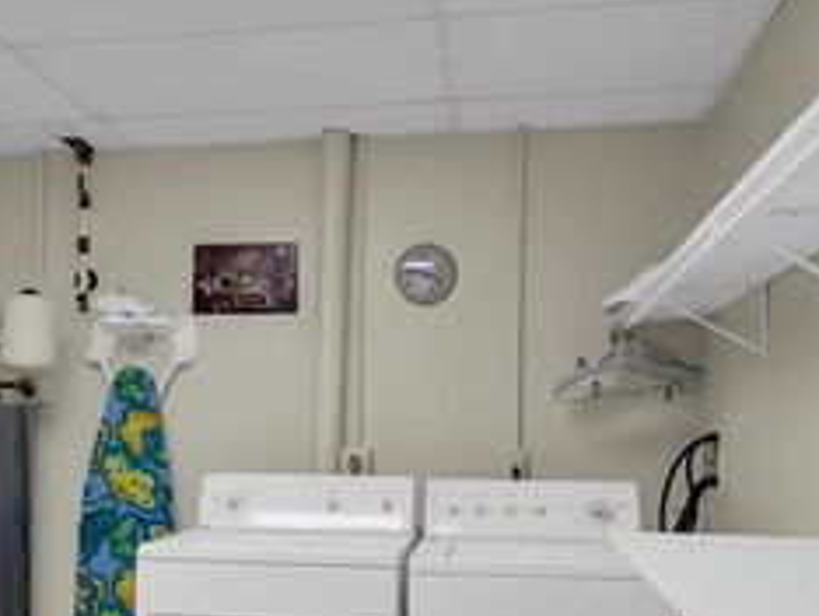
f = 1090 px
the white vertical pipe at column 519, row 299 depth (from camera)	107.8 inches
